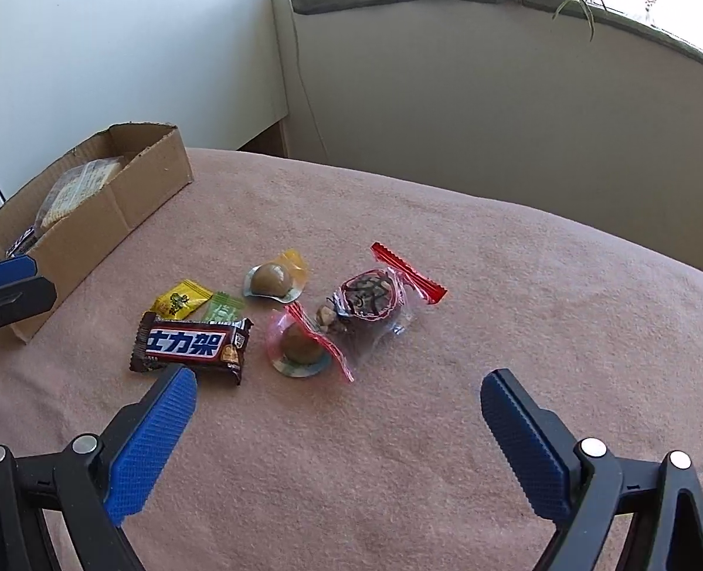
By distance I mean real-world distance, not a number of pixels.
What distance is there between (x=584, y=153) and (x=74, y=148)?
2.589 ft

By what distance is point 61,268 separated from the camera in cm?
22.9

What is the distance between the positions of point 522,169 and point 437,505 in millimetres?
617

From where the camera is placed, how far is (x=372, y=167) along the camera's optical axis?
74.4cm

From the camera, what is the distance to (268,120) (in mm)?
720

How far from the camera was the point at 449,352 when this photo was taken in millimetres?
202

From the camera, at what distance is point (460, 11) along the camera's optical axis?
0.45 m

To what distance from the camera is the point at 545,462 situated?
67mm

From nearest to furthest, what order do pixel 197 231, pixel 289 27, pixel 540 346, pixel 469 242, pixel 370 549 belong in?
pixel 370 549, pixel 540 346, pixel 469 242, pixel 197 231, pixel 289 27

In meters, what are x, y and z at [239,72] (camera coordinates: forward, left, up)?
(0.588, 0.214, 0.411)

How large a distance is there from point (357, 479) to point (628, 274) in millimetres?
247

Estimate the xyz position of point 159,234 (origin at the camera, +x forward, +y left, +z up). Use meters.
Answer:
(0.292, 0.173, 0.045)

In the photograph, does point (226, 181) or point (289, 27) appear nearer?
point (226, 181)

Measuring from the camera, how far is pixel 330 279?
246mm

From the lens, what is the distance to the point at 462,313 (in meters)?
0.22

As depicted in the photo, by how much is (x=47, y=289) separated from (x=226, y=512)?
141mm

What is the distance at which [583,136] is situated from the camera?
19.60 inches

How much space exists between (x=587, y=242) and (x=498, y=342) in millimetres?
135

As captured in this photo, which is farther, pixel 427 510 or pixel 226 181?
pixel 226 181

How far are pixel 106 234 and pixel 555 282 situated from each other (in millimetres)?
367

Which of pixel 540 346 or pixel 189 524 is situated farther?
pixel 540 346

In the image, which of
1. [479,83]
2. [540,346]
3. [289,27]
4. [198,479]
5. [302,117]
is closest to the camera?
[198,479]

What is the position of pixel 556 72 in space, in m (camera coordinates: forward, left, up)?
(0.451, -0.345, 0.346)
